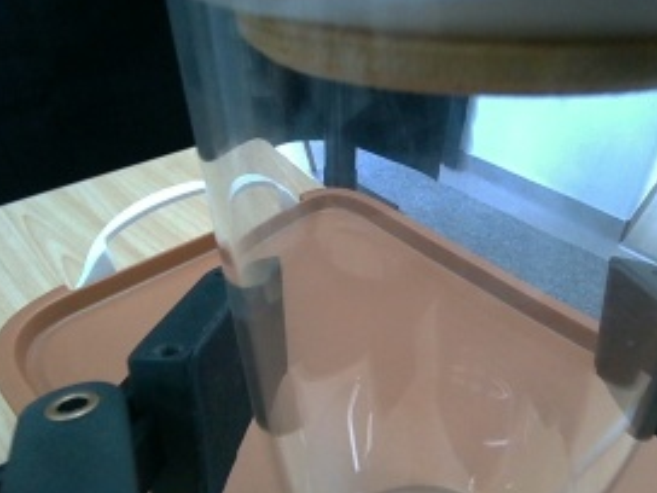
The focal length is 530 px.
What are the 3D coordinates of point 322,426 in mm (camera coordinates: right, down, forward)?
(-1, 24, 70)

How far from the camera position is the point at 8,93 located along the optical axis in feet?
3.615

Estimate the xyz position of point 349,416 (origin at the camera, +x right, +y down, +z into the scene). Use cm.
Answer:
(0.3, 2.2, 6.7)

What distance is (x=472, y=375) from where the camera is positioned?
0.197 feet

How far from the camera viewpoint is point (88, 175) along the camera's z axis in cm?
126.5

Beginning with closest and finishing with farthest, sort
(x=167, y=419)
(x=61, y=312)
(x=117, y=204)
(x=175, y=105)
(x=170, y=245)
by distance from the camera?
(x=167, y=419) < (x=61, y=312) < (x=170, y=245) < (x=117, y=204) < (x=175, y=105)

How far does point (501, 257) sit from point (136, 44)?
131.2cm

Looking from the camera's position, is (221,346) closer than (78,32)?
Yes

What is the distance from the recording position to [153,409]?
75mm

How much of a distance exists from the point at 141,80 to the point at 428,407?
1326 millimetres

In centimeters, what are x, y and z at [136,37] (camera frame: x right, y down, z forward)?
(-40.9, -45.2, 120.6)

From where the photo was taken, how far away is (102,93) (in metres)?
1.210

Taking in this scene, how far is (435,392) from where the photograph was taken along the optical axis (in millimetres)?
62

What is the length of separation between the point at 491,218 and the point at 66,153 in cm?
131.0

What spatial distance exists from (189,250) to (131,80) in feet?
3.669

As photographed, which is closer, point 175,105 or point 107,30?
point 107,30

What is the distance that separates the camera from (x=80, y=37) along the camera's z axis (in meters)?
1.138

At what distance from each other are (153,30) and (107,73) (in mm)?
139

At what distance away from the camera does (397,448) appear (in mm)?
67

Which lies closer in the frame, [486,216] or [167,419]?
[486,216]

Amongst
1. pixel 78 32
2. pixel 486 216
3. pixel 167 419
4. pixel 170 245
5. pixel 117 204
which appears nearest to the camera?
pixel 486 216

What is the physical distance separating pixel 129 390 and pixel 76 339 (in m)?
0.150

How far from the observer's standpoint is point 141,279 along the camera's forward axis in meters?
0.235
